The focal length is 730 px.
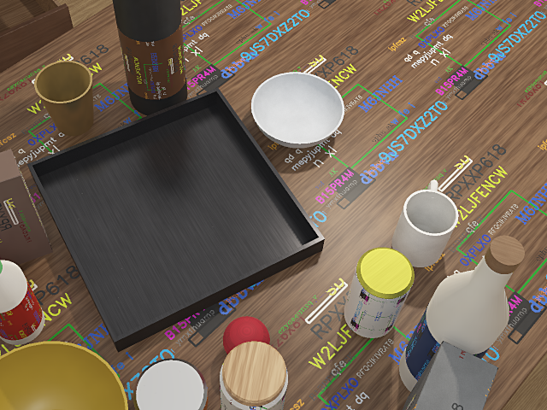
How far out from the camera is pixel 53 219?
97.1 cm

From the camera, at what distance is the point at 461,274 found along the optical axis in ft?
2.384

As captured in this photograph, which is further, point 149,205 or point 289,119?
point 289,119

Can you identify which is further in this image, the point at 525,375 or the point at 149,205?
the point at 149,205

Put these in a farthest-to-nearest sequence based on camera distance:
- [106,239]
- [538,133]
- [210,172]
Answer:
[538,133] → [210,172] → [106,239]

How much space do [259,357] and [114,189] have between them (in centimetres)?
38.1

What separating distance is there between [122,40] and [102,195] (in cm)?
21.3

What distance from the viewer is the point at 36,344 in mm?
815

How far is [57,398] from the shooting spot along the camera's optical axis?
85.1 centimetres

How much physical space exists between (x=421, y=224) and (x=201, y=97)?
368mm

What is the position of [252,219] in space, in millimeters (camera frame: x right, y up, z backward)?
(-29, -19, -1002)

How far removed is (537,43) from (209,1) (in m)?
0.547

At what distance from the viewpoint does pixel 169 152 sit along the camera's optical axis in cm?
105.7

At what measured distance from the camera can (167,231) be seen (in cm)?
98.6

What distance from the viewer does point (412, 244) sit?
0.938 metres

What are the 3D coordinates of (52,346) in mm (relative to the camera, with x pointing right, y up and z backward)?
(-249, -160, -821)

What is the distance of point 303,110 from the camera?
1109mm
